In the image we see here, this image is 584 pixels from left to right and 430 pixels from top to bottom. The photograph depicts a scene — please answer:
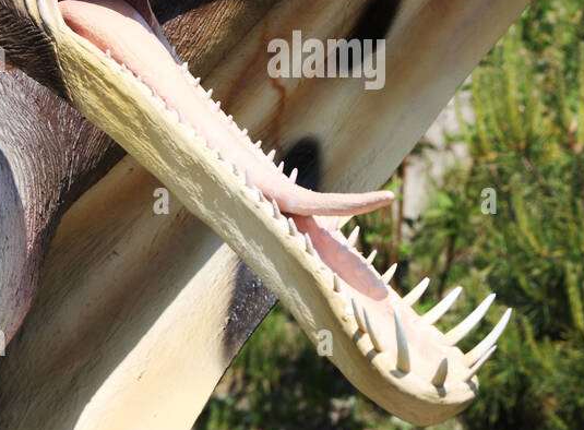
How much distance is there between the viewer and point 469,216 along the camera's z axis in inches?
171

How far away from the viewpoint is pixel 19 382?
2.06m

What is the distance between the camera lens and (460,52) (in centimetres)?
212

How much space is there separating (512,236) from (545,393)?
43 centimetres

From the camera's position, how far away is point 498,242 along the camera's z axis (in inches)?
156

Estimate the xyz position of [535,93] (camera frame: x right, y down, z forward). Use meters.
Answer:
(0.69, -0.34, 3.94)

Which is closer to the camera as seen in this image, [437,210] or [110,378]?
[110,378]

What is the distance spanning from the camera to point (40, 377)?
2069 mm

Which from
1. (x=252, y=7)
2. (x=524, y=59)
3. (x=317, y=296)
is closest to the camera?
(x=317, y=296)

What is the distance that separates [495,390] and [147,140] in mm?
2623

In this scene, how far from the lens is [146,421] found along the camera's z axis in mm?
2088

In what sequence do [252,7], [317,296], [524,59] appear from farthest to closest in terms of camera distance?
1. [524,59]
2. [252,7]
3. [317,296]

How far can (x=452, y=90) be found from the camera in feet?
7.01

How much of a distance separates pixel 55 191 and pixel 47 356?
0.33 meters

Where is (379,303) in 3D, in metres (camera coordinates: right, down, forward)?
(0.09, 0.09, 1.47)

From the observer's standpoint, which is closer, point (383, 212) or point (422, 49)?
point (422, 49)

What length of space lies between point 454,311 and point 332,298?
2.89 m

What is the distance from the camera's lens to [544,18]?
4633mm

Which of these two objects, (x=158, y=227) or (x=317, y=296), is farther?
(x=158, y=227)

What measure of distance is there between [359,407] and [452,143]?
892 millimetres

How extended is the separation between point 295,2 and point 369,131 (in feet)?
0.74

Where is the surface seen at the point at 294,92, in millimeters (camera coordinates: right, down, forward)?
(3, -182, 2077)

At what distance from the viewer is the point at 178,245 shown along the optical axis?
211 cm
